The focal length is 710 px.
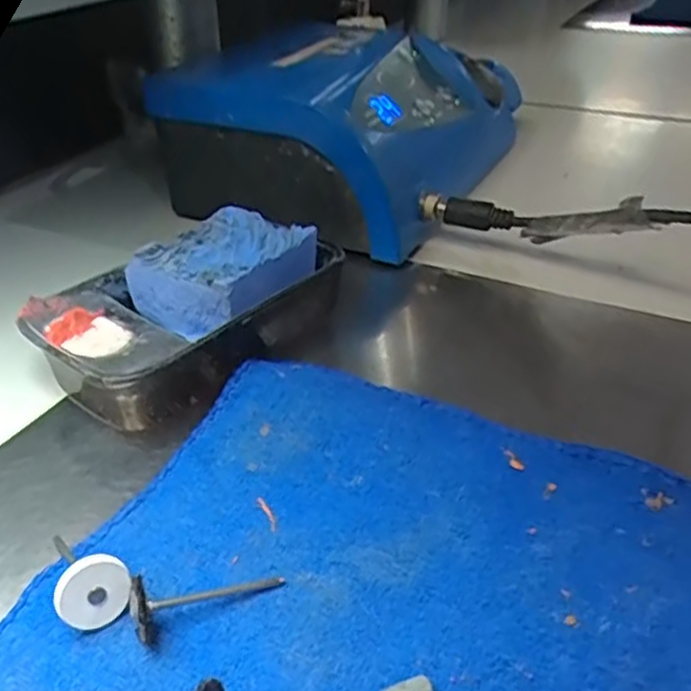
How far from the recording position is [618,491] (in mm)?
230

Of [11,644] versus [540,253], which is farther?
[540,253]

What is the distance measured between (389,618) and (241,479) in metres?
0.07

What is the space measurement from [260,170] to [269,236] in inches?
3.01

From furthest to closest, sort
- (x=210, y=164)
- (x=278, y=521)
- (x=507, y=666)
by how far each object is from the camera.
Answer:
(x=210, y=164) → (x=278, y=521) → (x=507, y=666)

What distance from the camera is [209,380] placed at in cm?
27.0

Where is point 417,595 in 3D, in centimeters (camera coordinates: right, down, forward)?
(2.0, 7.0, 19.7)

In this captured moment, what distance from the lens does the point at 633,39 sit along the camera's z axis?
2.957 ft

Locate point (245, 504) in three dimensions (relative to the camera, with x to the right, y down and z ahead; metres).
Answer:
(-0.032, 0.051, 0.224)

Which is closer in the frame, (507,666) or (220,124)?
(507,666)

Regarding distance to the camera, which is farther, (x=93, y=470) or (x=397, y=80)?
(x=397, y=80)

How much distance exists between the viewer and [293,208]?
0.38 meters

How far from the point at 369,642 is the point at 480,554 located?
45 mm

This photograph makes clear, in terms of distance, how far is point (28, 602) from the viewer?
191mm

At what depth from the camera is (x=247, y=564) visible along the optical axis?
0.20 metres

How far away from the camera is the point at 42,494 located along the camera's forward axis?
23.1 cm

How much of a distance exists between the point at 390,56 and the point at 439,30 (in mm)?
485

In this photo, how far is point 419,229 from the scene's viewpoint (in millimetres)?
383

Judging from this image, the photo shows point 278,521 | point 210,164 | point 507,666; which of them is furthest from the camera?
point 210,164

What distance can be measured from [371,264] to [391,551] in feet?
0.64

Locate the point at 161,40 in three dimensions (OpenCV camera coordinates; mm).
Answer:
(-119, -196, 456)

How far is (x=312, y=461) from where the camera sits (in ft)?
0.79
